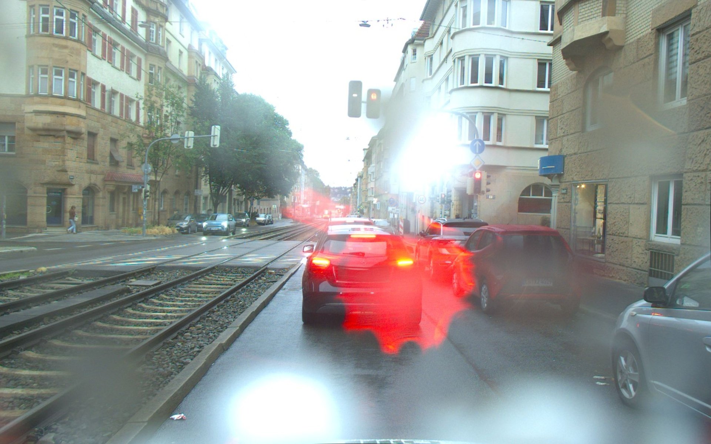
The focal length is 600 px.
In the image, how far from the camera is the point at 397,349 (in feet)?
26.6

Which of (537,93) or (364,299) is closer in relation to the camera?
(364,299)

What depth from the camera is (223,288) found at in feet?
44.7

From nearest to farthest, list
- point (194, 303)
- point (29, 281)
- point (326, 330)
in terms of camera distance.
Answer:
point (326, 330) < point (194, 303) < point (29, 281)

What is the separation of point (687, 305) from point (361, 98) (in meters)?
18.9

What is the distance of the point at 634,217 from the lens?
14321 millimetres

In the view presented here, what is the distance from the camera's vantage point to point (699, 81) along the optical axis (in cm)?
1183

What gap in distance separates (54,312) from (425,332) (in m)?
5.52

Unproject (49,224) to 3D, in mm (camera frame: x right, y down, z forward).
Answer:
(-18486, 318, 35494)

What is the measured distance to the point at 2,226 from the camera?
114 ft

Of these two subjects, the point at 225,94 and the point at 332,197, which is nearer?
the point at 332,197

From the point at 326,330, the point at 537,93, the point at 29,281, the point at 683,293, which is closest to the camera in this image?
the point at 683,293

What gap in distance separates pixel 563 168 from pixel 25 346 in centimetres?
1598

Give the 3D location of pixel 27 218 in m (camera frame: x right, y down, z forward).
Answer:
(-19.63, -0.01, 35.12)

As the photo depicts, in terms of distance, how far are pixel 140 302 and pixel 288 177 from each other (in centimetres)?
6836

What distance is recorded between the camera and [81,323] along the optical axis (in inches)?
336

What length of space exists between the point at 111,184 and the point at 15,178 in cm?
1024

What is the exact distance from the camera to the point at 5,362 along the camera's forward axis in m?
6.45

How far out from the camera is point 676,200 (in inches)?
505

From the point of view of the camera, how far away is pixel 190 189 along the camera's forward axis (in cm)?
6288

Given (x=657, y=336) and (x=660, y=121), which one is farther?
(x=660, y=121)

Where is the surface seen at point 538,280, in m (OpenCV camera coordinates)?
(2.92, 0.98, 9.85)

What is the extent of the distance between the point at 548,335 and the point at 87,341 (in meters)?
6.17
